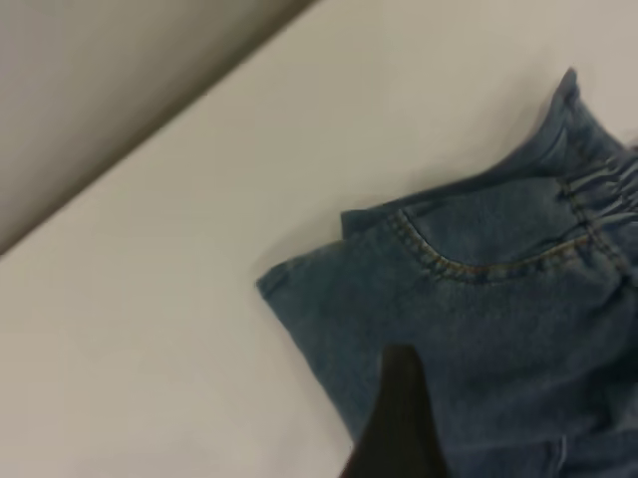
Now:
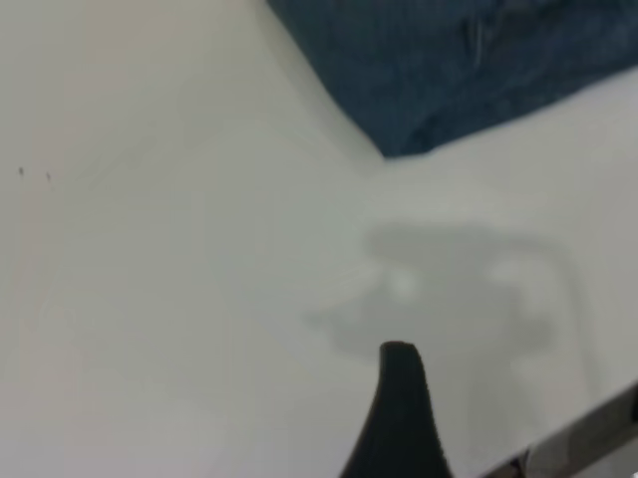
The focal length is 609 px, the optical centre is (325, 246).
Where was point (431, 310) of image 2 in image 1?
out of view
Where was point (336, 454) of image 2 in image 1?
out of view
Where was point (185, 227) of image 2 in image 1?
out of view
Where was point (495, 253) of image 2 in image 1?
out of view
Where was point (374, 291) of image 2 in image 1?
out of view
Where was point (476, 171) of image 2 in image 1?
out of view
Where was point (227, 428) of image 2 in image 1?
out of view
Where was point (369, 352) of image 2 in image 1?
out of view
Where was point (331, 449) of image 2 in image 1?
out of view
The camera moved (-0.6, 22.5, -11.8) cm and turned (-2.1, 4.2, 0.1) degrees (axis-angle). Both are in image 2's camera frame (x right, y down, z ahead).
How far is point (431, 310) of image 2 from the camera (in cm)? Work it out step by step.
Same point in image 1: out of view, so can't triangulate
Depth by eye ≈ 44.4 cm
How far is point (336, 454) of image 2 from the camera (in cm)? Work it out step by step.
Same point in image 1: out of view, so can't triangulate
Depth by eye ≈ 43.9 cm
